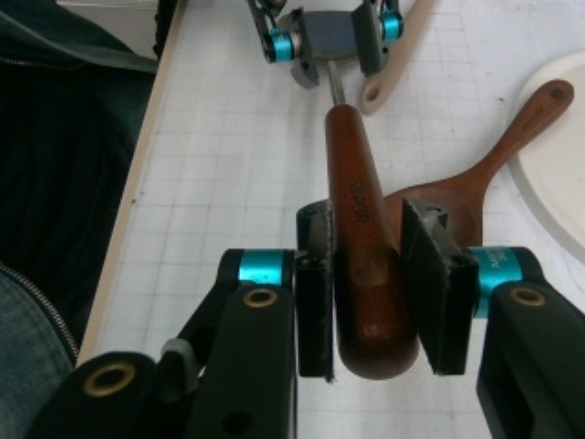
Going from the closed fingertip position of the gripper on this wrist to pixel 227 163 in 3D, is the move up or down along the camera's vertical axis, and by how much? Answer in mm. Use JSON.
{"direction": "up", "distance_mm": 44}

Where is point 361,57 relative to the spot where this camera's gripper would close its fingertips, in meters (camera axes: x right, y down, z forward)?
(0.022, -0.103, 0.122)

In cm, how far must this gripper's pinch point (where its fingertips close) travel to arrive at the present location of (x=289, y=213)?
14.6

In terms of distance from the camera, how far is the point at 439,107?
28.8cm

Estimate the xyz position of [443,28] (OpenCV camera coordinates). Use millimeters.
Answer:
(128, -163, 326)

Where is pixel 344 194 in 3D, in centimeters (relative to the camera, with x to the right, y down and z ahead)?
(1.8, -0.9, 13.7)

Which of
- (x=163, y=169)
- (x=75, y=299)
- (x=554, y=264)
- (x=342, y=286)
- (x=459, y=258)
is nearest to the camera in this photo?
(x=459, y=258)

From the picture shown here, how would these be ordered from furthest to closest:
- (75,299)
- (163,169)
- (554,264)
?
1. (75,299)
2. (163,169)
3. (554,264)

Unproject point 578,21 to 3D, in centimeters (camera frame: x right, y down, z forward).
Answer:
(25.0, -17.4, 32.4)

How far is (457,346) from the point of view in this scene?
0.07 m

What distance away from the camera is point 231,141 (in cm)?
28.4

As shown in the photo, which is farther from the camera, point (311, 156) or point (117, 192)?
point (117, 192)

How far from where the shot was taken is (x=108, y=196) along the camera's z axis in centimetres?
32.4

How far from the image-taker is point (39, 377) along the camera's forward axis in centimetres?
26.0

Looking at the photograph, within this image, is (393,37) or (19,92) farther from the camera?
(19,92)

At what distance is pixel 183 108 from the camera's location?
0.30 m

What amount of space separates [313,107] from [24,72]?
23.2 cm

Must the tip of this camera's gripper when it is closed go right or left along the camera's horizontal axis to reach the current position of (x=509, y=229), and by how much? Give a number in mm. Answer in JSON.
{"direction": "right", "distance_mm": 119}

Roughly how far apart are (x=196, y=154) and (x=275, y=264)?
8.49 inches

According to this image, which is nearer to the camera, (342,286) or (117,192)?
(342,286)

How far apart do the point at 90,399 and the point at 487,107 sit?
0.31 metres

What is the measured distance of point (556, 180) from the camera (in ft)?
0.80

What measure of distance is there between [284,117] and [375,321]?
0.23 m

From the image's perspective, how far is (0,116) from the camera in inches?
11.91

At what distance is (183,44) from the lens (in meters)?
0.33

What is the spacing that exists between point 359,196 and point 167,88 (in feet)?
0.76

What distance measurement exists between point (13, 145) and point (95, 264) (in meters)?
0.10
